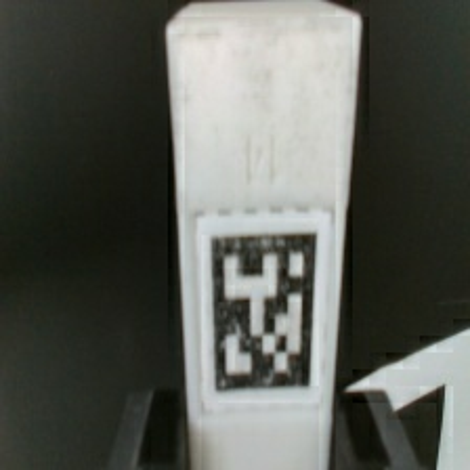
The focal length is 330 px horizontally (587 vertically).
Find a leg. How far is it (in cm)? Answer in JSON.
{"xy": [263, 189], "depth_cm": 5.1}
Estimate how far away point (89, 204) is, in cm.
8.4
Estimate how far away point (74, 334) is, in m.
0.091
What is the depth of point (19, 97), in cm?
7.5
